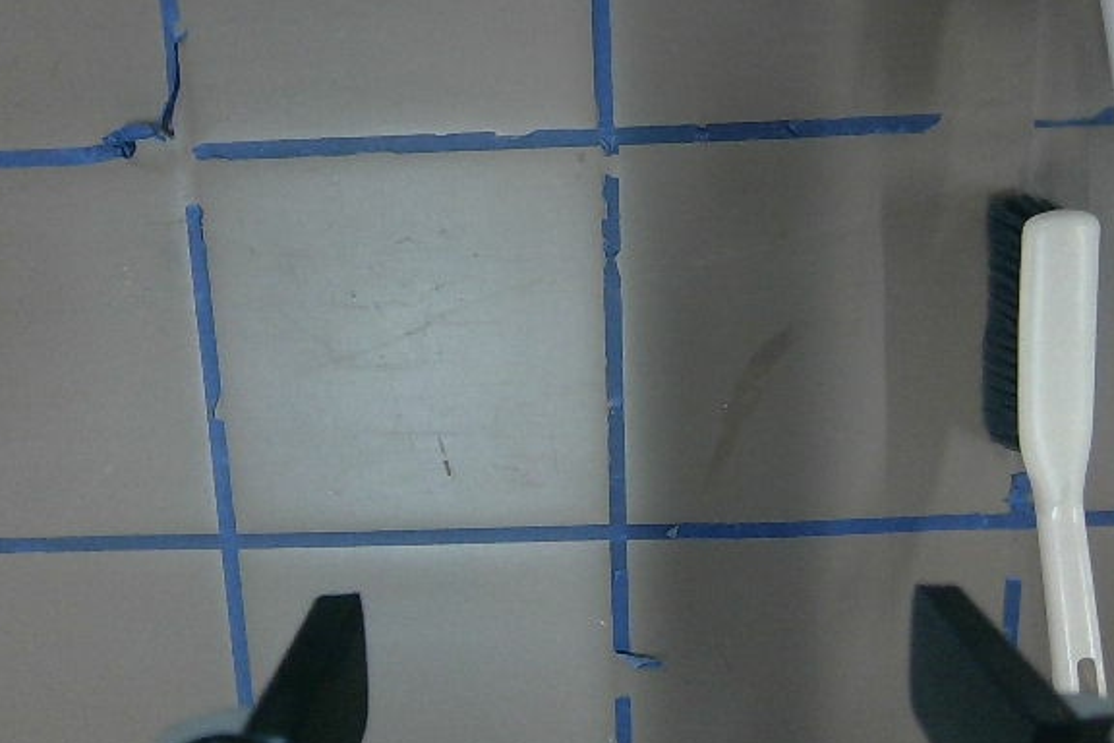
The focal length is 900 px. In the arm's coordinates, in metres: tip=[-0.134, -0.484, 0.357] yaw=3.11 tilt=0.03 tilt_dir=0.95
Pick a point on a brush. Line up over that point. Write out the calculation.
Brush: at (1045, 246)
Spot straight below the gripper: (598, 305)
Gap right in the image ≈ 0.225 m
Gap up in the image ≈ 0.035 m
Image right, in the arm's axes = (cos(yaw), sin(yaw)) = (cos(3.11), sin(3.11)) = (-1.000, 0.032)
Image up, in the arm's axes = (-sin(yaw), cos(yaw)) = (-0.032, -1.000)
Move = gap right × image right + gap up × image up = 0.225 × (-1.000, 0.032) + 0.035 × (-0.032, -1.000) = (-0.226, -0.028) m
New position = tip + move = (-0.134, -0.484) + (-0.226, -0.028) = (-0.360, -0.512) m
Distance to move = √((-0.226)² + (-0.028)²) = 0.228 m
Already lined up (within 0.02 m)? 0.228 ≥ 0.02, so no
